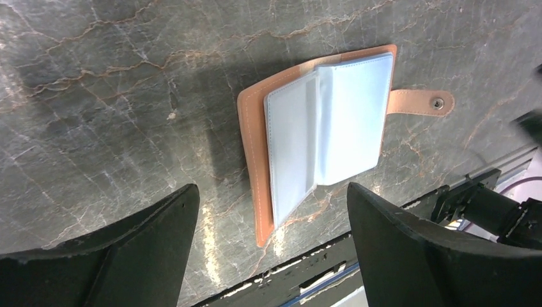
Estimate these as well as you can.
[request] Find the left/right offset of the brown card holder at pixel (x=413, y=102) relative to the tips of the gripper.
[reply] 4.8 inches to the right
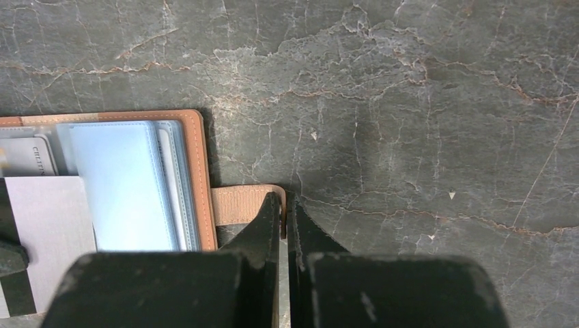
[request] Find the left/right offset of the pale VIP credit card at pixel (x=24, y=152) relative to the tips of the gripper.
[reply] 5.5 inches to the left
